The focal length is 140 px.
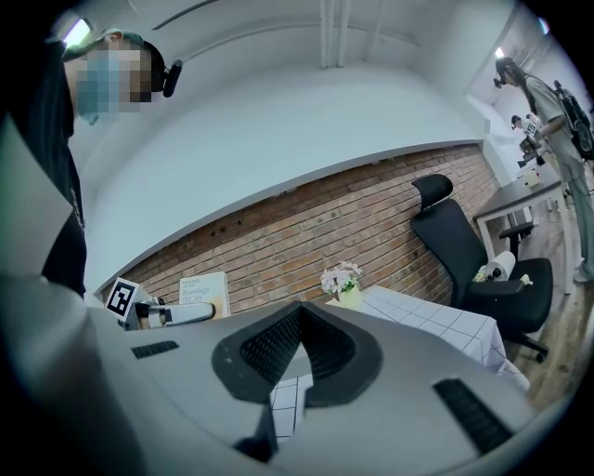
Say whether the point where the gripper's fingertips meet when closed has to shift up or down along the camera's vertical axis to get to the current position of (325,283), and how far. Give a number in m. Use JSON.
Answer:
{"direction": "down", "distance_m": 0.163}

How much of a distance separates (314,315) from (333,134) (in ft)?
3.16

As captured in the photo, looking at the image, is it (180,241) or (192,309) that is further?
(180,241)

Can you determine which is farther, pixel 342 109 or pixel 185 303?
pixel 342 109

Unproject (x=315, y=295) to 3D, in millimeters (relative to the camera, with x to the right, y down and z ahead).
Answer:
(86, 321, 720)

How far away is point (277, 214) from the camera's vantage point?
81.9 cm

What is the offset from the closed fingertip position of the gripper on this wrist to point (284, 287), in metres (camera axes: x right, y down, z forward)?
(-0.073, 0.232, 0.631)

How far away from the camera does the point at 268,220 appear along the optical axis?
2.673 feet

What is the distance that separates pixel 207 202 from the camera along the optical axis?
700 millimetres

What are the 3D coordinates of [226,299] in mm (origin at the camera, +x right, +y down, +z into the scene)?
(-123, 110, 212)

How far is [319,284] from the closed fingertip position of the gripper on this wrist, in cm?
66.9

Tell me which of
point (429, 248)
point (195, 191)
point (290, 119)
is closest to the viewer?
point (429, 248)

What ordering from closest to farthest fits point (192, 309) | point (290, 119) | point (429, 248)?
point (192, 309), point (429, 248), point (290, 119)

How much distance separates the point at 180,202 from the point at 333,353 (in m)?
1.02

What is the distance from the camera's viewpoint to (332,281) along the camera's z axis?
0.59 m

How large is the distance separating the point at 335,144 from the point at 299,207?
43.6cm

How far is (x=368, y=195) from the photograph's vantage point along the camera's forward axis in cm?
80.7

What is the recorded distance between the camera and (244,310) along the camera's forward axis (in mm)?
723

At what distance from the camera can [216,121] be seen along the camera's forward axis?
2.411 feet

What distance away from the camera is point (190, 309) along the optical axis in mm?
174

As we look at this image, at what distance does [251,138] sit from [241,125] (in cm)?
16.1

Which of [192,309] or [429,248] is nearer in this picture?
[192,309]

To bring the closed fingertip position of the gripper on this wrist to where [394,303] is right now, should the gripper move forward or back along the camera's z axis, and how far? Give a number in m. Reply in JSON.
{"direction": "forward", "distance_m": 0.313}

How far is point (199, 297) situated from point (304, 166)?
28.52 inches

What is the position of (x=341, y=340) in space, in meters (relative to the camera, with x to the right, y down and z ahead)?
(0.022, 0.056, 0.063)

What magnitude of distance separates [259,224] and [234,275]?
1.107ft

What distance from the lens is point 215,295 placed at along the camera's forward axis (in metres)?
0.21
